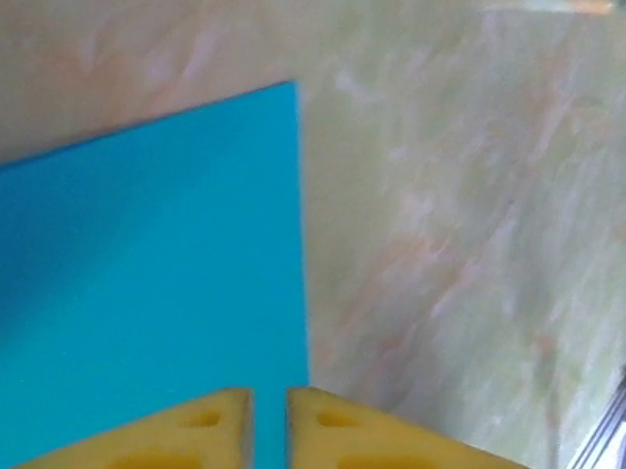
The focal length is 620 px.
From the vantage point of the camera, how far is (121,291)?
0.118 metres

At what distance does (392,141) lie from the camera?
0.181 m

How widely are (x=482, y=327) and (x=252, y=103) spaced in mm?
183

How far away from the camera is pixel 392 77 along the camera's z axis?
172 millimetres

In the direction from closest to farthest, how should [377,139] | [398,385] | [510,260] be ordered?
[377,139]
[398,385]
[510,260]

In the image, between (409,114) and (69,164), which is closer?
(69,164)

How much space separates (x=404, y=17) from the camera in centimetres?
16.9

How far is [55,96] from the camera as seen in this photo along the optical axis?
0.097m

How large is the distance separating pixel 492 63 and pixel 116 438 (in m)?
0.189

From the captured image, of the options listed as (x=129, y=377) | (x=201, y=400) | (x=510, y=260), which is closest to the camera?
(x=201, y=400)

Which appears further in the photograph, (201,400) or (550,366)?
(550,366)

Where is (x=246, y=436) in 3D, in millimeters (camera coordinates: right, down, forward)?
(-9, 26, 82)

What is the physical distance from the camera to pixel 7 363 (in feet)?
0.339

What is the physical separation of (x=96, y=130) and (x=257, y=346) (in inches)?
2.90

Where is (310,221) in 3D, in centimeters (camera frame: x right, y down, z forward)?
(-0.1, -0.4, 16.0)

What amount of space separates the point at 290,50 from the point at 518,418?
0.947ft

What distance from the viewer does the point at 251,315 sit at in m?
0.151

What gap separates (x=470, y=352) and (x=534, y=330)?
8.2 centimetres

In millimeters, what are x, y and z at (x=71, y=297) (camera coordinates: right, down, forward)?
(-44, 12, 110)

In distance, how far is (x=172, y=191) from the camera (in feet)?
0.399

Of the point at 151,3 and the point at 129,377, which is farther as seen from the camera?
the point at 129,377

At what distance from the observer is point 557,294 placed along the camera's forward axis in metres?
0.357

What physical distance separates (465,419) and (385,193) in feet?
0.492
